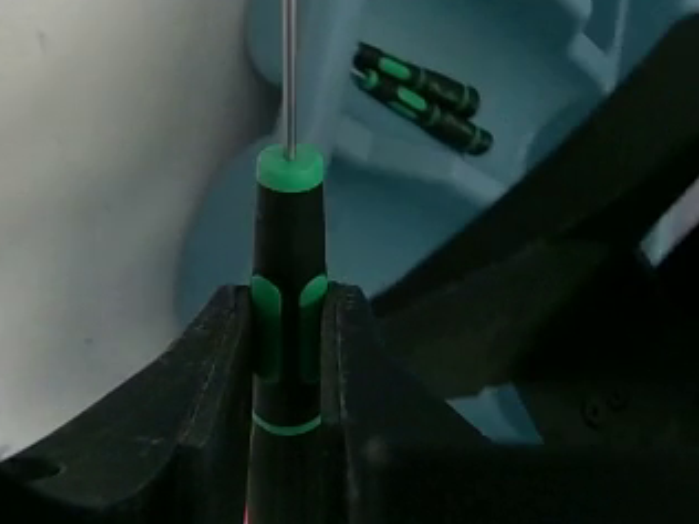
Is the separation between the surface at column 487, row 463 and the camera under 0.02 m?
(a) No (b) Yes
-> a
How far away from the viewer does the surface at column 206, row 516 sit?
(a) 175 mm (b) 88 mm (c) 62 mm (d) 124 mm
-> b
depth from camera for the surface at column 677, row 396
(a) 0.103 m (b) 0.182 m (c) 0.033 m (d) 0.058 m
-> b
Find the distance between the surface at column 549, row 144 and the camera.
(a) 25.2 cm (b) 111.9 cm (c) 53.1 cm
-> c
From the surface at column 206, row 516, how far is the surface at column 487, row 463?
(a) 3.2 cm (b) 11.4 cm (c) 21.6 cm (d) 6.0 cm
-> d
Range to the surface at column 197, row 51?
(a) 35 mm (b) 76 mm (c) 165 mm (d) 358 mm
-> d
